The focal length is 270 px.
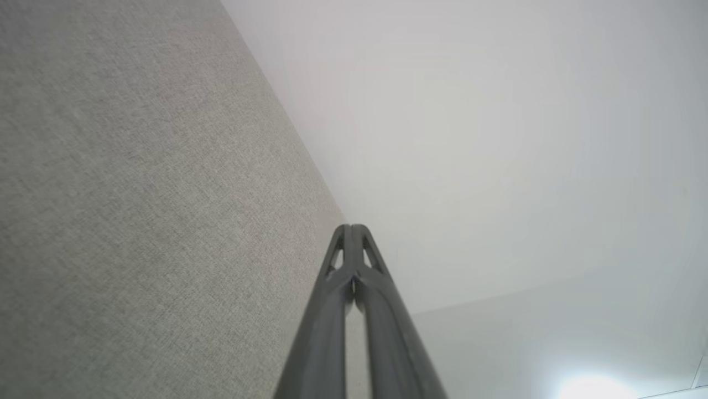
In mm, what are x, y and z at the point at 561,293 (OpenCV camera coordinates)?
(579, 289, 730)

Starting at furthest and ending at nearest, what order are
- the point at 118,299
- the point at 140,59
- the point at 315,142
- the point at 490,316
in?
the point at 490,316
the point at 315,142
the point at 140,59
the point at 118,299

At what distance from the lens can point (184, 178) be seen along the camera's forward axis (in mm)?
194

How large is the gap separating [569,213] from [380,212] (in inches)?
16.84

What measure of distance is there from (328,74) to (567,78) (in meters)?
0.429

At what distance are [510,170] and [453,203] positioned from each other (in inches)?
5.46

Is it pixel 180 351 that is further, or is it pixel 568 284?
pixel 568 284

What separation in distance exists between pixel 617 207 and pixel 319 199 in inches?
25.74

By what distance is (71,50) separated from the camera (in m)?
0.153

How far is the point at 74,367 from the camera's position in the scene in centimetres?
11.4

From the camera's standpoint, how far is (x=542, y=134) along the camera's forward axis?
0.524 m

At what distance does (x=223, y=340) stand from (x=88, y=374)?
0.072 m

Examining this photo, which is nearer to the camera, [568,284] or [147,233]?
[147,233]

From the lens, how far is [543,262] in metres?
0.686

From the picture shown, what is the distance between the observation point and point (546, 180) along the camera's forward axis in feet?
1.878

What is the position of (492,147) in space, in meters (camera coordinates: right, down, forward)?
(0.292, -0.085, 0.560)

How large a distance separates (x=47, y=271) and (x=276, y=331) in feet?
0.499

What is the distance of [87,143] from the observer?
14.5cm

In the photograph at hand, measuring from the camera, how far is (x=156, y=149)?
182 millimetres

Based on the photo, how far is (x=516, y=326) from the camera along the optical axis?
32.48 inches

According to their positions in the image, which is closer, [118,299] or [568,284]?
[118,299]

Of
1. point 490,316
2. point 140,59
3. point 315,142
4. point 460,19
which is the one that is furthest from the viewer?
point 490,316

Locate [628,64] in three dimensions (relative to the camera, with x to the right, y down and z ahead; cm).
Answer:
(46.1, -20.6, 43.0)
